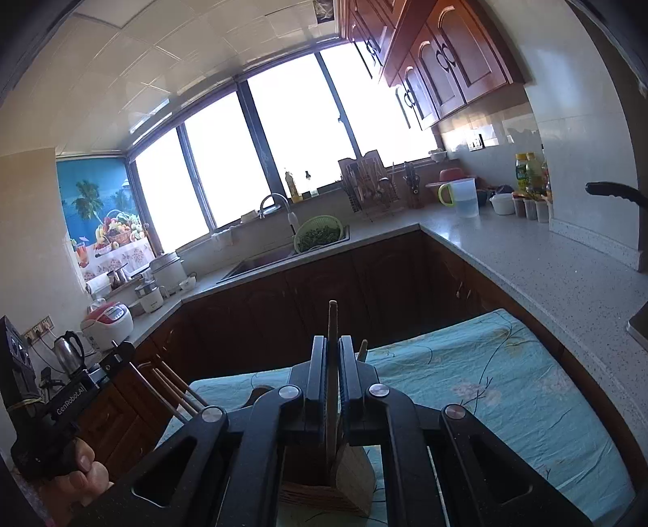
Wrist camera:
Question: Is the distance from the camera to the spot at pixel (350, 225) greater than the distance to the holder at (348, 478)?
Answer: Yes

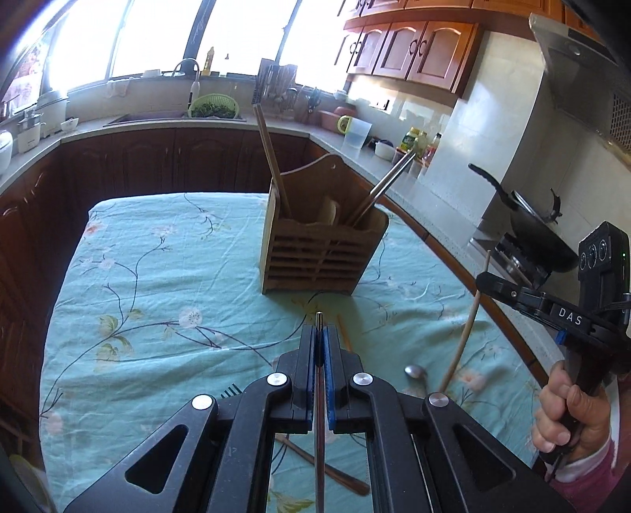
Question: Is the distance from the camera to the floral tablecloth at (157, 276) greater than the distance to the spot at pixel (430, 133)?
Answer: No

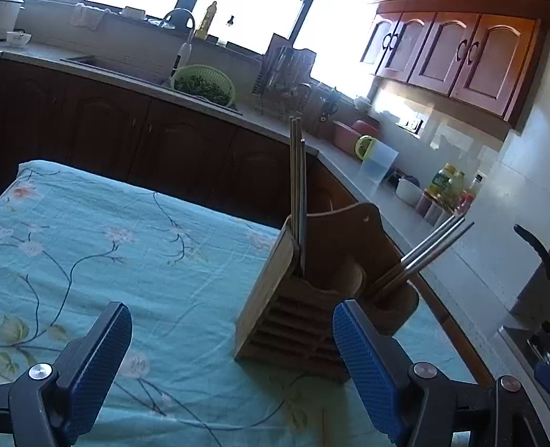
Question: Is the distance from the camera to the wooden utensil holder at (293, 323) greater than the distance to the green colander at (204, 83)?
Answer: No

